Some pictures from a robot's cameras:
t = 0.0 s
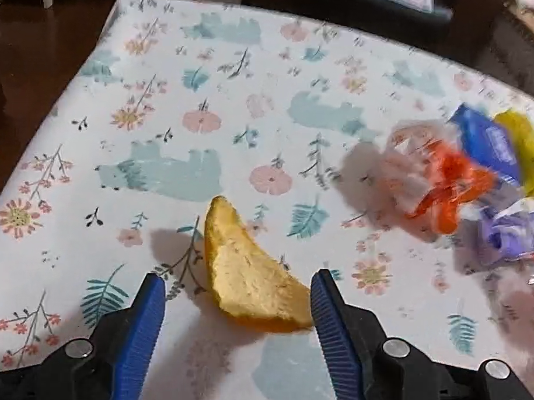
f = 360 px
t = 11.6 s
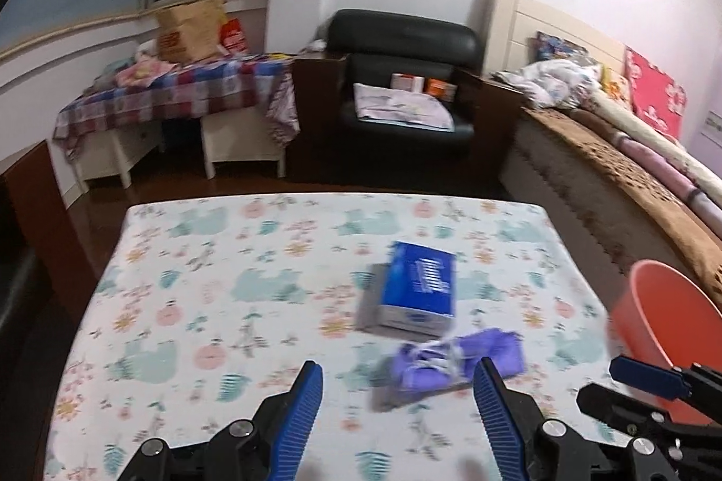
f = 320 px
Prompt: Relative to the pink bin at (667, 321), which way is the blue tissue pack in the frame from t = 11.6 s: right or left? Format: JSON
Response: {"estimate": "left"}

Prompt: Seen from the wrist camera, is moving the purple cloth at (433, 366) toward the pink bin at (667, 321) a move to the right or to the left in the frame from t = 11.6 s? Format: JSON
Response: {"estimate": "right"}

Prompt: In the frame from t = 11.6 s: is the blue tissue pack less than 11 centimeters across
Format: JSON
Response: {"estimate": true}

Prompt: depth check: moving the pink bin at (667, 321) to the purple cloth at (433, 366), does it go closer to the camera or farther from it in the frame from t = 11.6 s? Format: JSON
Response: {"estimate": "closer"}

